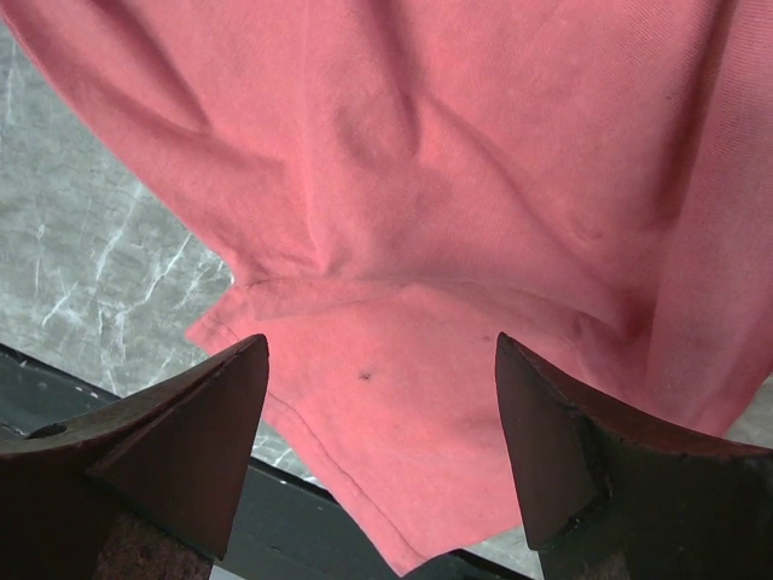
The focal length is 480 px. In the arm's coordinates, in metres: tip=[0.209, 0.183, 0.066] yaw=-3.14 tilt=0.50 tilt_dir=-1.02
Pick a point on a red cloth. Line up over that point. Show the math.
Red cloth: at (419, 178)
Going straight down, the gripper lands at: (420, 279)
Error right in the image ≈ 0.000 m
Error up in the image ≈ 0.041 m
Image right, in the arm's axes = (cos(yaw), sin(yaw)) = (cos(-3.14), sin(-3.14)) = (-1.000, -0.002)
Image up, in the arm's axes = (-sin(yaw), cos(yaw)) = (0.002, -1.000)
Move = error right · image right + error up · image up = 0.000 · (-1.000, -0.002) + 0.041 · (0.002, -1.000) = (0.000, -0.041) m
Goal = tip + move = (0.209, 0.183) + (0.000, -0.041) = (0.209, 0.142) m
Length of the move = √(0.000² + (-0.041)²) = 0.041 m
Lined up before the move (within 0.02 m)? 0.041 ≥ 0.02, so no
